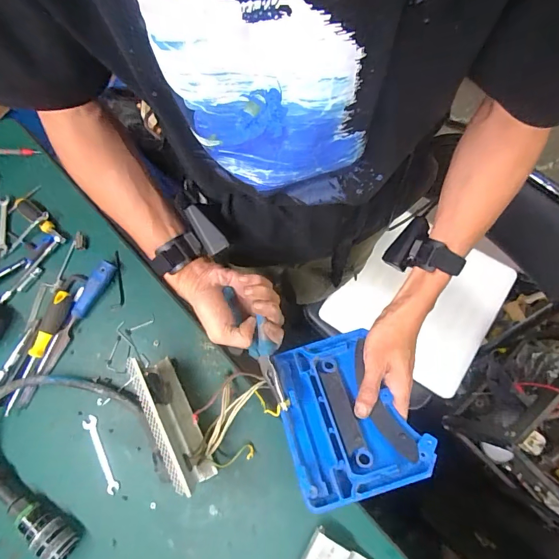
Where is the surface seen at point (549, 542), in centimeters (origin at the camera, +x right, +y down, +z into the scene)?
(60.1, 58.6, 83.7)

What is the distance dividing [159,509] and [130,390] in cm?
18.4

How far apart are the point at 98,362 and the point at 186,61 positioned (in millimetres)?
527

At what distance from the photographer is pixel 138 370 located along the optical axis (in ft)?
1.71

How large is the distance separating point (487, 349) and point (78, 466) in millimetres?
900

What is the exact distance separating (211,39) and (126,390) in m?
0.55

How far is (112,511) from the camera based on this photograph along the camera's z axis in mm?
568

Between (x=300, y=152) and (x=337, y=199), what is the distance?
0.302 ft

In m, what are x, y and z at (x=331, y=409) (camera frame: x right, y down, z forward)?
(0.060, 0.149, 0.432)

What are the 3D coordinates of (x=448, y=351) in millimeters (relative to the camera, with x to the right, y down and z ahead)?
(423, 180, 939)

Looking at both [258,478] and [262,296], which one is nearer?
[262,296]

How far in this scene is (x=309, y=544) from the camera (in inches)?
20.64

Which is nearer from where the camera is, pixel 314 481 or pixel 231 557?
pixel 314 481

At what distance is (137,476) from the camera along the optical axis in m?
0.58

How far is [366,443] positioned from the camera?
408mm

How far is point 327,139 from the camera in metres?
0.31

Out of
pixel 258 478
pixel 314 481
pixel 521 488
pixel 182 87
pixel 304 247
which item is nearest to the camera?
pixel 182 87

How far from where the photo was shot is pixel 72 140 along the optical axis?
40.8 cm

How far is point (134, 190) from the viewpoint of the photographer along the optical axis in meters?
0.43

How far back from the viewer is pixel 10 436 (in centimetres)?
60.1

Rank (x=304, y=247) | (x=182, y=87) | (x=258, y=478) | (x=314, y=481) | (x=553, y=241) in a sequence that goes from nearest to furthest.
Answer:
(x=182, y=87) → (x=314, y=481) → (x=304, y=247) → (x=258, y=478) → (x=553, y=241)

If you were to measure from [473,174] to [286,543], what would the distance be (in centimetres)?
54.8

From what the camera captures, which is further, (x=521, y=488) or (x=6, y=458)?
(x=521, y=488)
